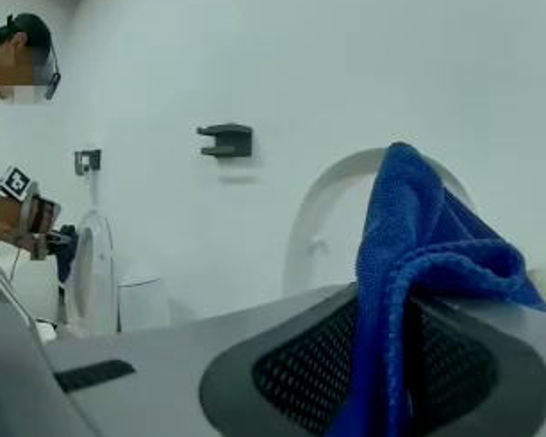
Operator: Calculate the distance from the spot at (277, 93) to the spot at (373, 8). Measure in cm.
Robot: 45.0
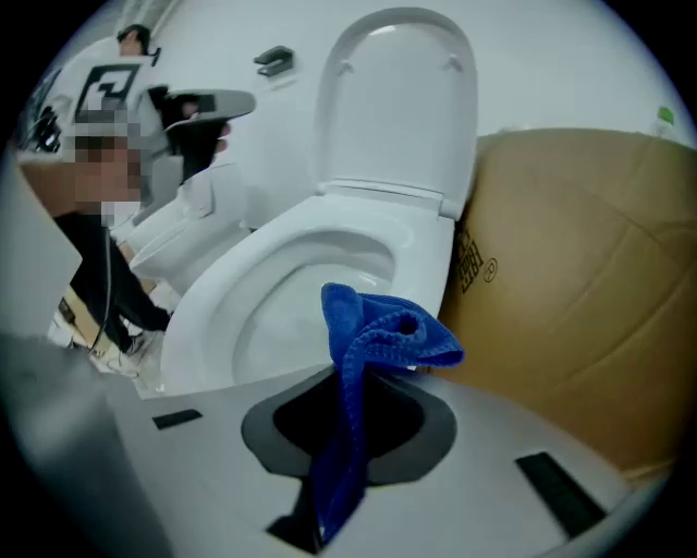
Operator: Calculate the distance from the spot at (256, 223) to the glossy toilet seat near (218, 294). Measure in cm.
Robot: 119.6
